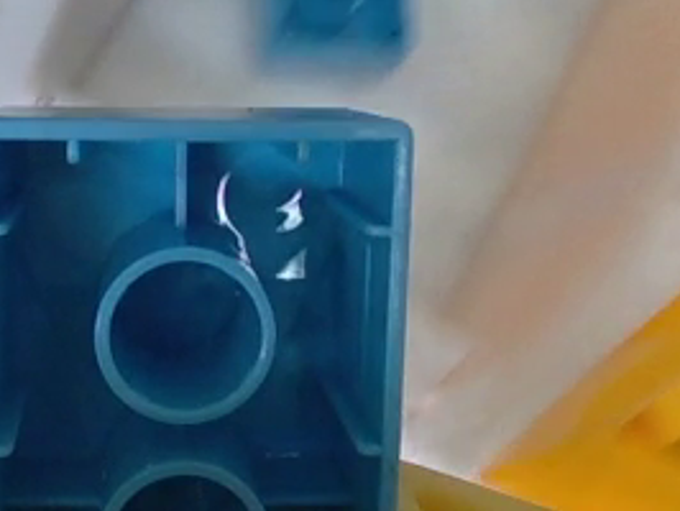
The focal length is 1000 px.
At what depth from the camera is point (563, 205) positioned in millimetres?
203

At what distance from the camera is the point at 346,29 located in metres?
0.216

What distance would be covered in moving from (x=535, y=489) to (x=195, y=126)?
149 millimetres

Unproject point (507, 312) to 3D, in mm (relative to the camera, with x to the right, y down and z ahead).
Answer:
(30, 10, 197)

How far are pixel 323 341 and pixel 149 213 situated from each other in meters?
0.017

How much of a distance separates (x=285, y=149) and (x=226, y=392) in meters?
0.020

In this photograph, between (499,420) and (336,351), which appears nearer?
(336,351)

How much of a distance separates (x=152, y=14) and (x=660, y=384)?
0.132 metres

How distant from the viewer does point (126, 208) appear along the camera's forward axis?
0.257 ft

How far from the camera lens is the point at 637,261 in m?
0.168

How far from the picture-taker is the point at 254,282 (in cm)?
7.4

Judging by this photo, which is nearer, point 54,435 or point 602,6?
point 54,435

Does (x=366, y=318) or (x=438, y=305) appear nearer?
(x=366, y=318)

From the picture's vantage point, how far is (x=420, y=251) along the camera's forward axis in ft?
0.778

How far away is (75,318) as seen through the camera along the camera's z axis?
0.259 ft

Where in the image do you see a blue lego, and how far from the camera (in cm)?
(185, 392), 7.7 cm

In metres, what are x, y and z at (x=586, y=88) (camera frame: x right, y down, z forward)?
(0.054, -0.038, 0.231)

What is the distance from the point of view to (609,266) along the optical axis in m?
0.170
